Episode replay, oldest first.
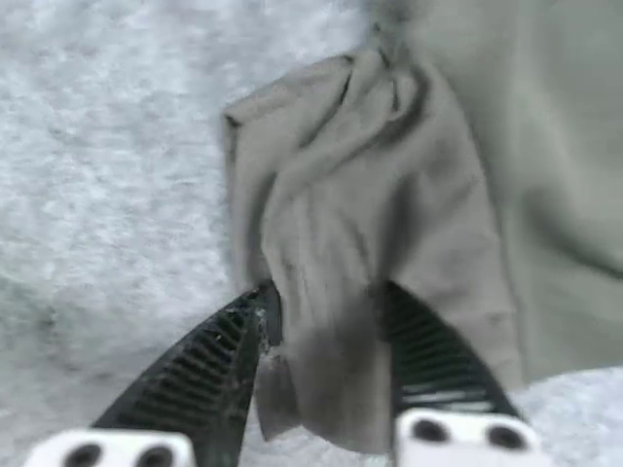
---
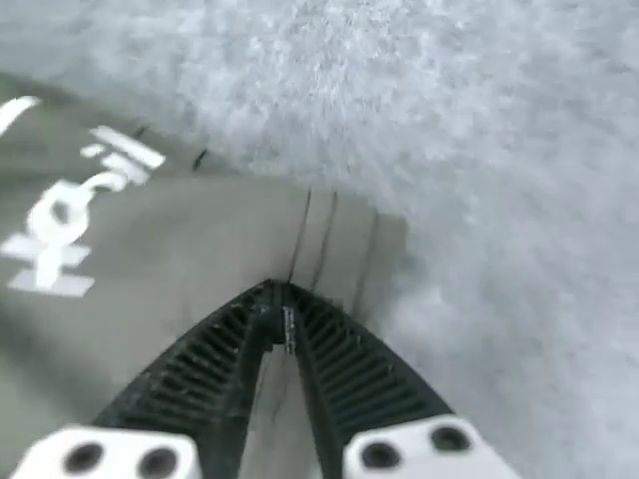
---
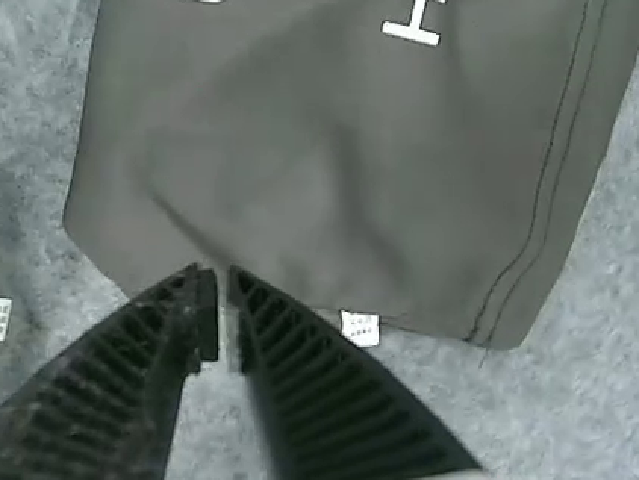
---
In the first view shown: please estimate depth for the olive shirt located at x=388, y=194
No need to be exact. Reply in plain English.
Along the camera's viewing axis, the olive shirt located at x=388, y=194 is 5 in out.
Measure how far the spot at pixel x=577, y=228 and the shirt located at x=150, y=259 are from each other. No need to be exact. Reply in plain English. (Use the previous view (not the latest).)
Between the spot at pixel x=577, y=228 and the shirt located at x=150, y=259, the distance is 6 in.
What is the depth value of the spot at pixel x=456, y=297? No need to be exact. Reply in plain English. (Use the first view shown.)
The camera sees the spot at pixel x=456, y=297 at a depth of 5 in.
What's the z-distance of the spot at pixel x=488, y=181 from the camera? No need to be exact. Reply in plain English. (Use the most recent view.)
The distance from the camera to the spot at pixel x=488, y=181 comes out to 10 in.
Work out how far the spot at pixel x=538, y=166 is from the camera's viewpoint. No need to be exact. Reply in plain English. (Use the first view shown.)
The spot at pixel x=538, y=166 has a depth from the camera of 5 in.
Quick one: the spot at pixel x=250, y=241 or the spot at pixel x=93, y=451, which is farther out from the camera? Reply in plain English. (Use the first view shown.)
Of the spot at pixel x=93, y=451 and the spot at pixel x=250, y=241, the one farther from the camera is the spot at pixel x=250, y=241.
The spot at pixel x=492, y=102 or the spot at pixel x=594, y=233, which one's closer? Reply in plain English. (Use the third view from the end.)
When the spot at pixel x=594, y=233 and the spot at pixel x=492, y=102 are compared by distance to the camera, the closer is the spot at pixel x=492, y=102.
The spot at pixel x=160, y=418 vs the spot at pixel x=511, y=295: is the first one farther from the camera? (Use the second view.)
no
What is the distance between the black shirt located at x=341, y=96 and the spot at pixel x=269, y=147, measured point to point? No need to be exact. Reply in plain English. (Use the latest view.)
The distance separating the black shirt located at x=341, y=96 and the spot at pixel x=269, y=147 is roughly 1 in.
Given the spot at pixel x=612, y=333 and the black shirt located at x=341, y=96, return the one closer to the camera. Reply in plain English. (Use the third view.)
From the camera's viewpoint, the closer of the spot at pixel x=612, y=333 and the black shirt located at x=341, y=96 is the black shirt located at x=341, y=96.
